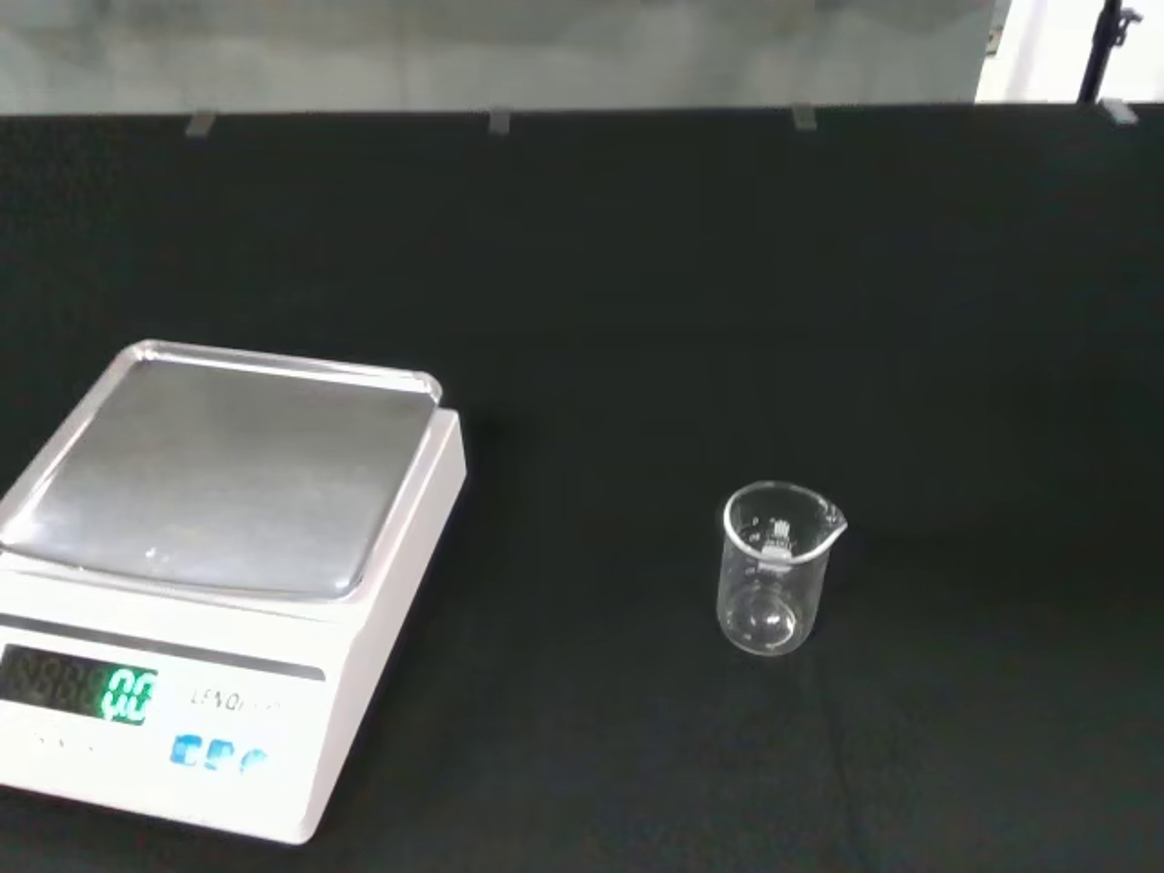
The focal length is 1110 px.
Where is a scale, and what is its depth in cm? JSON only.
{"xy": [220, 531], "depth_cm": 53.1}
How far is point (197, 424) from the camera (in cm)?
58.4
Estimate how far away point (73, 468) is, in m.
0.561
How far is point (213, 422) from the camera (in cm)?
58.5
